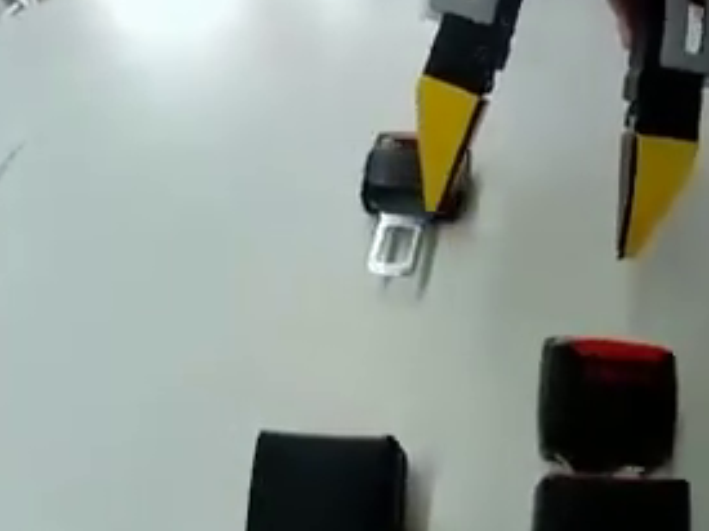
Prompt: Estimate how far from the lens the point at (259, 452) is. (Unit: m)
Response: 0.162

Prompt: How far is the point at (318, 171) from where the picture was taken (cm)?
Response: 28.4

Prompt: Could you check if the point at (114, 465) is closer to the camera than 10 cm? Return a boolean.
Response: False

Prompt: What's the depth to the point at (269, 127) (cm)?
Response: 31.6

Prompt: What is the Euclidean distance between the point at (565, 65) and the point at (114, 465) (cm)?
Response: 34.0

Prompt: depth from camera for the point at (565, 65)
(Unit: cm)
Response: 32.1

